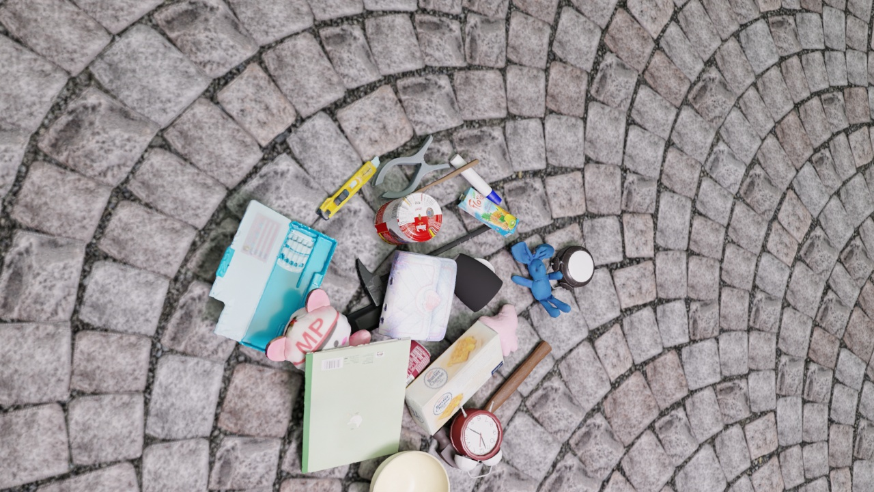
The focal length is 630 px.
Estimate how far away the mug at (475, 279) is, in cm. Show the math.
Edge pixels: (475, 258), (475, 312)
True size: about 10.6 cm
Apparent size = 312 - 258 = 54 px
Depth = focal length * true size / apparent size = 630 * 10.6 / 54 = 123.7 cm
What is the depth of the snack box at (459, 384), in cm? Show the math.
Edge pixels: (498, 334), (413, 419)
True size: about 22.6 cm
Apparent size = sqrt((498 - 413)^2 + (419 - 334)^2) = 120 px
Depth = focal length * true size / apparent size = 630 * 22.6 / 120 = 118.7 cm
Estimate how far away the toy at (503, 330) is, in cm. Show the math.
Edge pixels: (482, 315), (508, 355)
True size: about 9.6 cm
Apparent size = sqrt((508 - 482)^2 + (355 - 315)^2) = 48 px
Depth = focal length * true size / apparent size = 630 * 9.6 / 48 = 126.0 cm
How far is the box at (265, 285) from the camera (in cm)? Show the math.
Edge pixels: (298, 221), (238, 342)
True size: about 22.9 cm
Apparent size = sqrt((298 - 238)^2 + (342 - 221)^2) = 135 px
Depth = focal length * true size / apparent size = 630 * 22.9 / 135 = 106.9 cm
